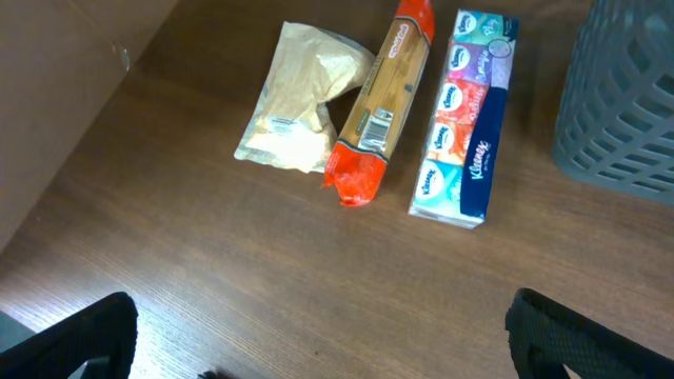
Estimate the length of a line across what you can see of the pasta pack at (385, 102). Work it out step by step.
Physical size: about 6.4 cm
Edges: (360, 92), (407, 111)
Size in pixels = sqrt((407 - 360)^2 + (111 - 92)^2) = 51 px
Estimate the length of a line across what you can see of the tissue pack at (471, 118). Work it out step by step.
Physical size: about 7.3 cm
Edges: (434, 109), (501, 125)
Size in pixels = sqrt((501 - 434)^2 + (125 - 109)^2) = 69 px
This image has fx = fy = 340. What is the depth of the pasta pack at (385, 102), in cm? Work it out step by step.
Distance = focal length * physical size / size in pixels = 340 * 6.4 / 51 = 42.7 cm
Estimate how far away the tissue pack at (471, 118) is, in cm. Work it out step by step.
Distance = focal length * physical size / size in pixels = 340 * 7.3 / 69 = 36.0 cm
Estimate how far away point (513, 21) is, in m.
0.412
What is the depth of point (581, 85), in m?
0.320
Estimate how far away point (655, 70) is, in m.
0.215
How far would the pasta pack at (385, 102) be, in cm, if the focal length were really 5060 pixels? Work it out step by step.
Distance = focal length * physical size / size in pixels = 5060 * 6.4 / 51 = 635.0 cm
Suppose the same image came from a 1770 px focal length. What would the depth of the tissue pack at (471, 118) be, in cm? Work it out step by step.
Distance = focal length * physical size / size in pixels = 1770 * 7.3 / 69 = 187.3 cm
